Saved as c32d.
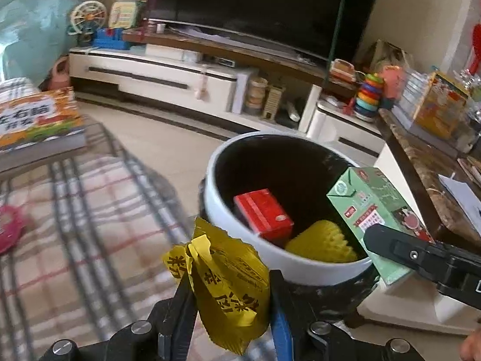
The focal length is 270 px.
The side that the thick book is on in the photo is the left.
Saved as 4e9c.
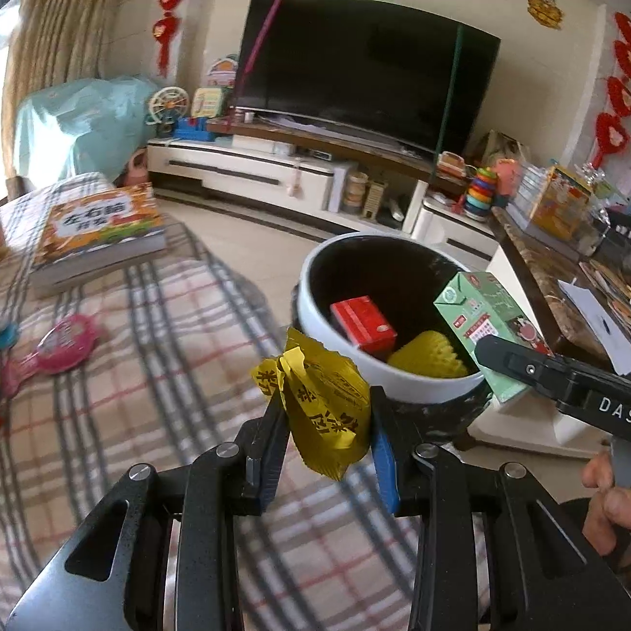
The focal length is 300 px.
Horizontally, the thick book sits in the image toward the left.
